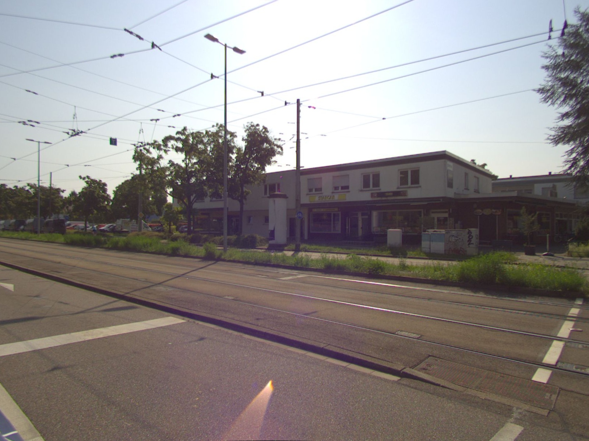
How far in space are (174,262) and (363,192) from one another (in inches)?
759

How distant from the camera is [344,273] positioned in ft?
40.0

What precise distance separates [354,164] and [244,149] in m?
9.73

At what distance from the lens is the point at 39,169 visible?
121 feet

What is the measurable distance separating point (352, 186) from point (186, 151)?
15980mm

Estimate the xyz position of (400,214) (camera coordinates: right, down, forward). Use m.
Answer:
(10.29, -0.57, 36.54)

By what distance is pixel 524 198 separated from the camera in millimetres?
27104

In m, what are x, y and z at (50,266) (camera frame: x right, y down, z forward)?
(-9.68, 1.80, 14.01)

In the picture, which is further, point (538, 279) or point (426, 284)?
point (426, 284)

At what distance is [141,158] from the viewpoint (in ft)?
119

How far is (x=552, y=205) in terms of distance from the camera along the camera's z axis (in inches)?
1351

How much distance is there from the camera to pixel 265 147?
105 ft

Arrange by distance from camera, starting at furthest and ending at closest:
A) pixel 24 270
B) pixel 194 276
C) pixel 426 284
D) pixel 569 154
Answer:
pixel 569 154 → pixel 24 270 → pixel 194 276 → pixel 426 284

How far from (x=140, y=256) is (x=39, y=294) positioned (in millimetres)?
11554

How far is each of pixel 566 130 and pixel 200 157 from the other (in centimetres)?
2908

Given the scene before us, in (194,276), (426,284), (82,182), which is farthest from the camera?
(82,182)

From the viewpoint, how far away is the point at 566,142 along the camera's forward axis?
26.8 meters

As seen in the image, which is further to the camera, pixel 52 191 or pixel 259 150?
pixel 52 191

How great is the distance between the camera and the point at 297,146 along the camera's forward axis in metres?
27.2

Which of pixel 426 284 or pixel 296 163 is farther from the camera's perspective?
pixel 296 163

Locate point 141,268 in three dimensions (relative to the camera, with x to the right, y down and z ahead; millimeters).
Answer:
(-5949, 1805, 13919)

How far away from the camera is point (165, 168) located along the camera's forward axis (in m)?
36.4

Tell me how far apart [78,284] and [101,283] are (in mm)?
570
